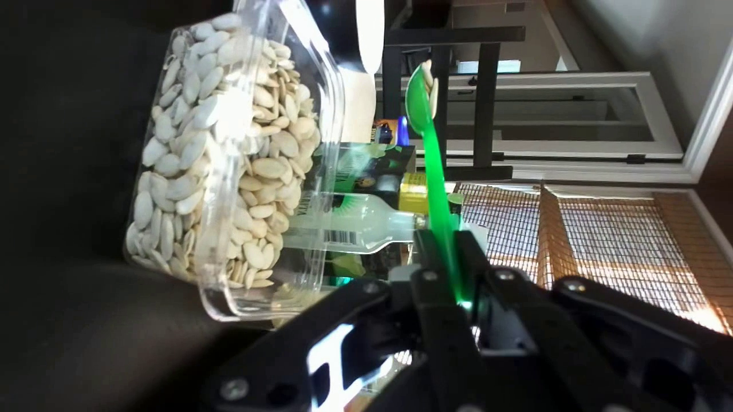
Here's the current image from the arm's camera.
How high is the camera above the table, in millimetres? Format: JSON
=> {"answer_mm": 173}
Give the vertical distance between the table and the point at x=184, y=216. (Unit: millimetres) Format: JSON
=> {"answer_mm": 36}
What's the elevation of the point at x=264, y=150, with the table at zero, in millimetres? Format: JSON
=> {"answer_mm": 48}
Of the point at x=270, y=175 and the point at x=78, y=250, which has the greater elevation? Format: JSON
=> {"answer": "point at x=270, y=175"}
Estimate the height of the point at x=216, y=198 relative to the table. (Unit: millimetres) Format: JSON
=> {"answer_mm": 49}
